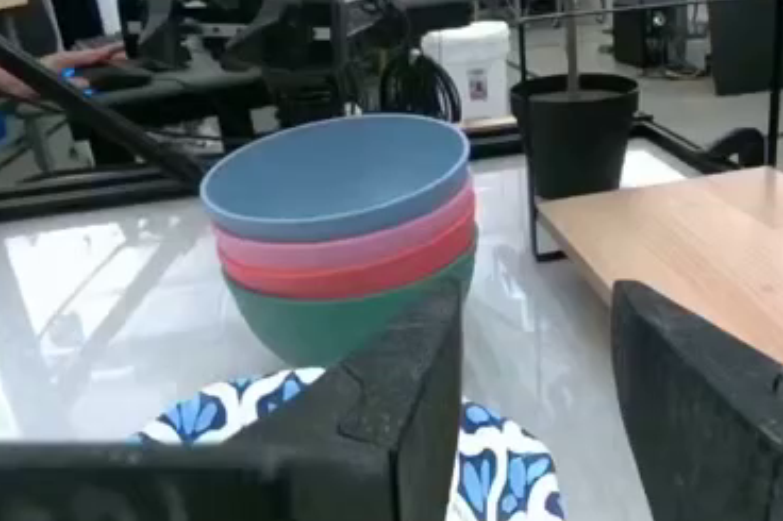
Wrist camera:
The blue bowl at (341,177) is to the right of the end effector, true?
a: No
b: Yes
a
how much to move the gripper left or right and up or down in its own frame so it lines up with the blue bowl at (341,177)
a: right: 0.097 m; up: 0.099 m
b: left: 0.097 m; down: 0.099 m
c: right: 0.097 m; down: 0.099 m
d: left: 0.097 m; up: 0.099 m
b
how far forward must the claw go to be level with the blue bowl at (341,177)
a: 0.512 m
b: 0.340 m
b
